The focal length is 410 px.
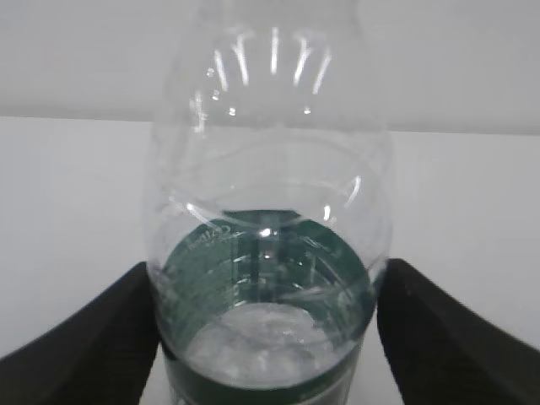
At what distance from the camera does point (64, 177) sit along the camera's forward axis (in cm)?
29.3

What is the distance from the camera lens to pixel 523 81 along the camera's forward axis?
37.7cm

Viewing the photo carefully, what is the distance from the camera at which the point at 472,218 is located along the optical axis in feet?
0.87

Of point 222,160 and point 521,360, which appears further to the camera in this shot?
point 222,160

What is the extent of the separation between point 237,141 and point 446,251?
0.607ft

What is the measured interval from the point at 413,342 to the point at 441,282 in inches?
5.54

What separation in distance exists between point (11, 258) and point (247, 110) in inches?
9.20

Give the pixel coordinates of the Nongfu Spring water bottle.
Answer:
(266, 254)

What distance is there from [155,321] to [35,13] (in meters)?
0.34

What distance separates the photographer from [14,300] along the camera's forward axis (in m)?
0.20

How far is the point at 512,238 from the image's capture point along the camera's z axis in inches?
9.89

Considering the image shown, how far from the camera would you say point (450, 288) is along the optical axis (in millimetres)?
217

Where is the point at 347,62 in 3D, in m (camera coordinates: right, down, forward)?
(0.067, -0.110, 0.367)

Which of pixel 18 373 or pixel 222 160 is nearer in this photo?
pixel 18 373

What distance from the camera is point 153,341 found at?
0.11 m

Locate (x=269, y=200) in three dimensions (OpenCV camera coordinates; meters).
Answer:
(-0.002, 0.009, 0.279)

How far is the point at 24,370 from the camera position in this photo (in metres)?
0.07
